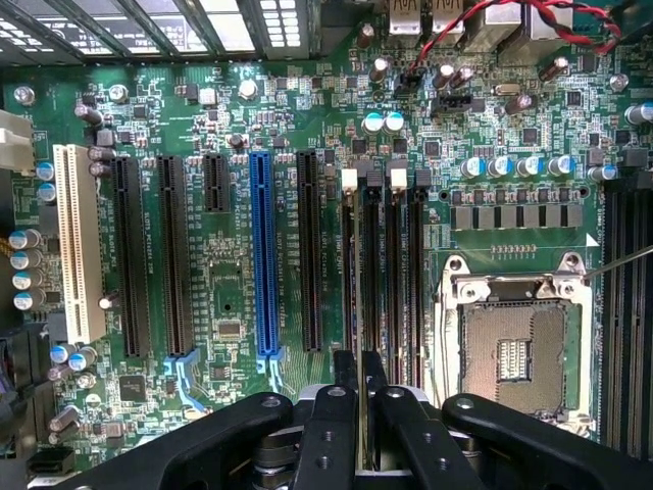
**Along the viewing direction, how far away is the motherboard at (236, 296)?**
about 0.189 meters

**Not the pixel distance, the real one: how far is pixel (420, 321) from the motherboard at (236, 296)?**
about 0.087 meters

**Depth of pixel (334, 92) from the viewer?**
about 0.183 meters

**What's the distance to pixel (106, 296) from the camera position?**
about 0.179 meters

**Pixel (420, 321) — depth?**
about 0.188 meters

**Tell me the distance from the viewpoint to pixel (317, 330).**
about 0.185 meters

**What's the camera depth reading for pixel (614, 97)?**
about 0.185 meters

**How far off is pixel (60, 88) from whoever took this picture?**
about 0.180 meters

